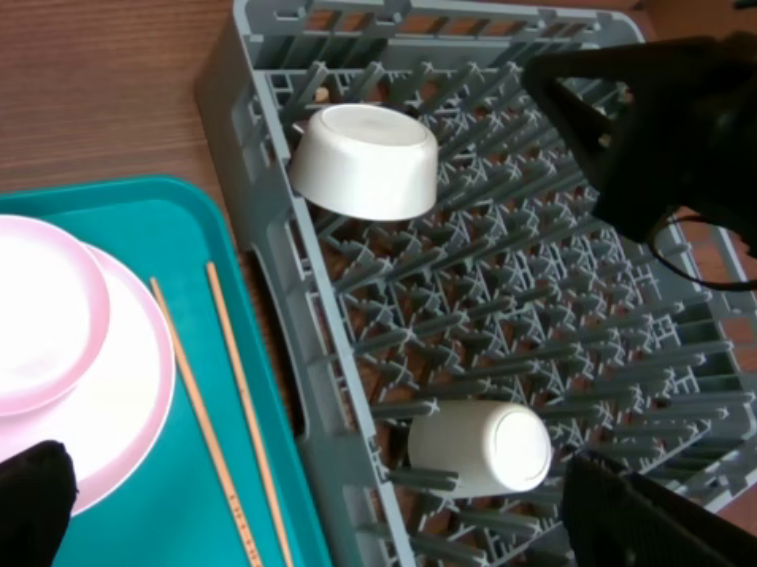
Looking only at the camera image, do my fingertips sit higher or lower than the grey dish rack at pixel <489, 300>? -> lower
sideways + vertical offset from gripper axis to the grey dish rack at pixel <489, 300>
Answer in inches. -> right by 6 inches; down by 6 inches
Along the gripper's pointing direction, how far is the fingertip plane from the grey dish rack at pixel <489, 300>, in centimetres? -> around 37 centimetres
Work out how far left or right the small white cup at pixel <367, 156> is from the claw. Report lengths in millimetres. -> right by 34 millimetres
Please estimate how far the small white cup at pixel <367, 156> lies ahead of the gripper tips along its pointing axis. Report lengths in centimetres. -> around 31 centimetres
